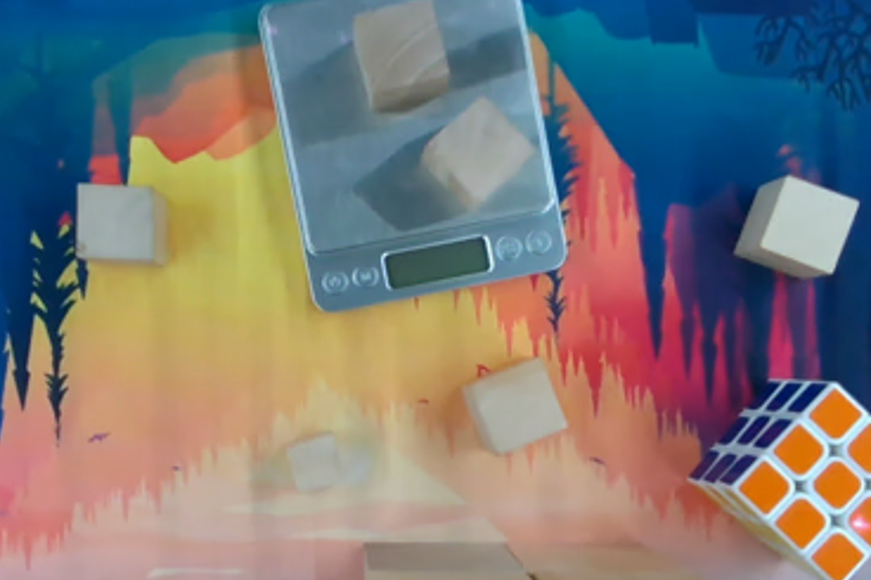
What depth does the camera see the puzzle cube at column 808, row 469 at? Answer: 0.396 meters
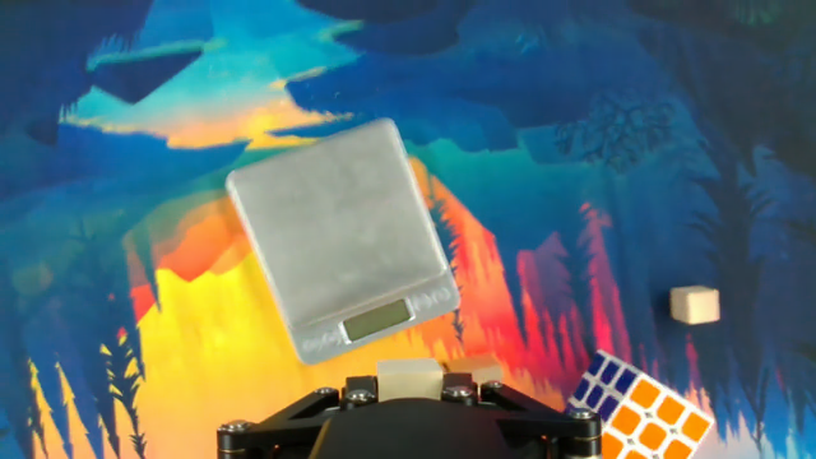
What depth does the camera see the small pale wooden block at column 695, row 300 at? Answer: 0.365 meters
